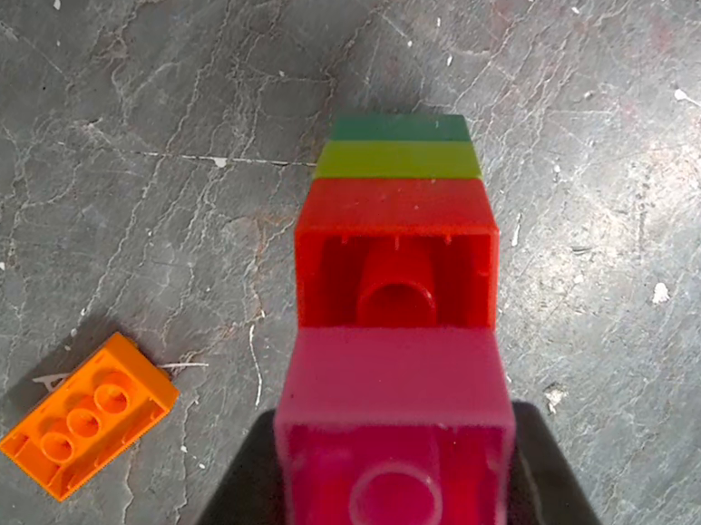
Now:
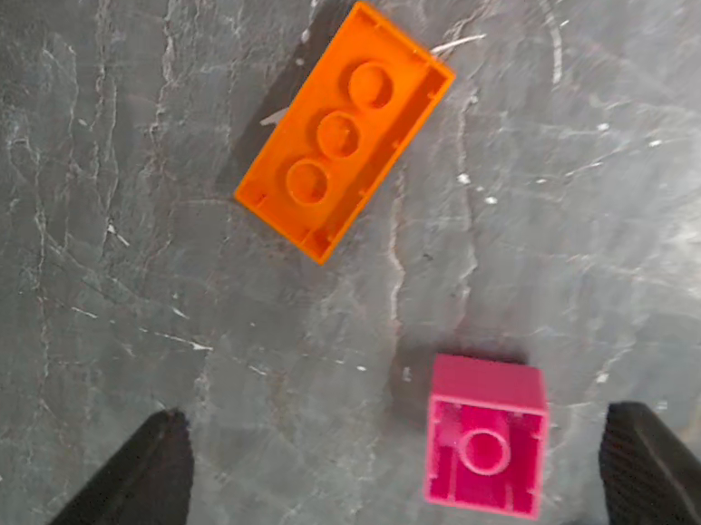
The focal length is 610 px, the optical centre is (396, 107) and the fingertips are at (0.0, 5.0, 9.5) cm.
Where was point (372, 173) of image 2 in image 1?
[105, 453]
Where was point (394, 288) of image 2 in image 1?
[124, 504]
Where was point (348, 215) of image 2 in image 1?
[85, 475]
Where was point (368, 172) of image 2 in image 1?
[102, 451]
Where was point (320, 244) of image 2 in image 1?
[62, 489]
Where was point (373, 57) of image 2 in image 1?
[115, 378]
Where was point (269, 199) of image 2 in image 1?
[26, 451]
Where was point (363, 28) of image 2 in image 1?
[112, 357]
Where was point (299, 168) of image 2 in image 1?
[52, 436]
